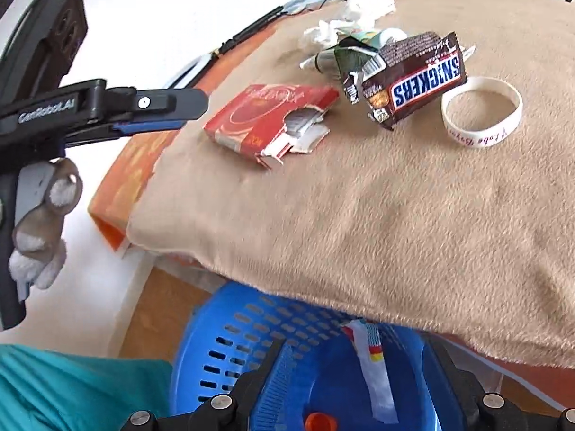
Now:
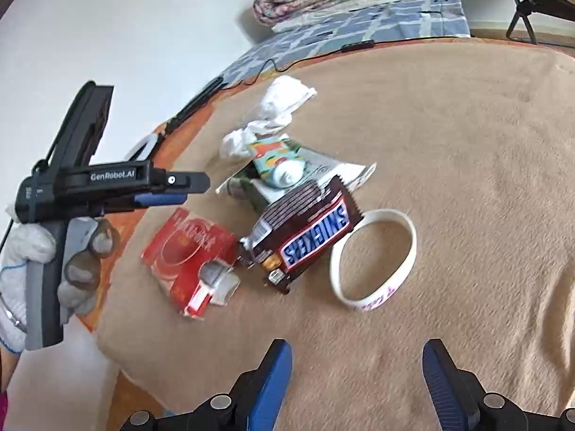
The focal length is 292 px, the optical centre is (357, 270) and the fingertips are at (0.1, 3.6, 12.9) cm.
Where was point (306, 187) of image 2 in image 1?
[424, 36]
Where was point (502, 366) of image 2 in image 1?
out of view
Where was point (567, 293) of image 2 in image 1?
out of view
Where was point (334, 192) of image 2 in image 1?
[450, 45]
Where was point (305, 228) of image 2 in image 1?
[420, 70]
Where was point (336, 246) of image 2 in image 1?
[445, 97]
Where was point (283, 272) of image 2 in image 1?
[389, 112]
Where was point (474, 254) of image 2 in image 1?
[572, 123]
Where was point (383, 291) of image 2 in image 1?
[498, 129]
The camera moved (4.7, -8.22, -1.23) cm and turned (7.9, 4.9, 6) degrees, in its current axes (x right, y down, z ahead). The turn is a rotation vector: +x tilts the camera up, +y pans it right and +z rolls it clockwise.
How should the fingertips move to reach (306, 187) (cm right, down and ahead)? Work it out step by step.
Same point in image 1: (424, 36)
Lens distortion: too large to triangulate
Depth by eye ≈ 17.3 cm
Right of the camera ≈ -3.1 cm
Down from the camera ≈ -5.1 cm
From the fingertips = (right, down, depth) - fingertips = (-3.1, -5.1, 17.3) - (0.1, 3.6, 12.9) = (-3.2, -8.7, 4.4) cm
Would closing now pinch that exact spot? no
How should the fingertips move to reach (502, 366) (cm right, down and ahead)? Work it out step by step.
Same point in image 1: out of view, so can't triangulate
Depth by eye ≈ 14.2 cm
Right of the camera ≈ 8.1 cm
Down from the camera ≈ 5.4 cm
From the fingertips = (right, down, depth) - fingertips = (8.1, 5.4, 14.2) - (0.1, 3.6, 12.9) = (8.0, 1.8, 1.3) cm
Would closing now pinch that exact spot? no
